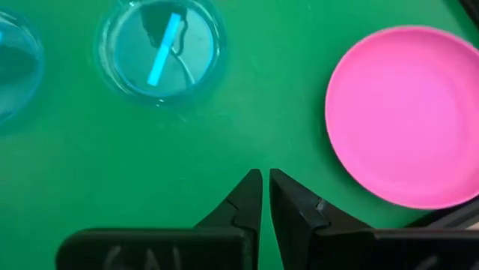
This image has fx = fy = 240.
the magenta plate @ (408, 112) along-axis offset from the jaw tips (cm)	16.7
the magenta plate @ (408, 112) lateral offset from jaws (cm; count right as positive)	17.8
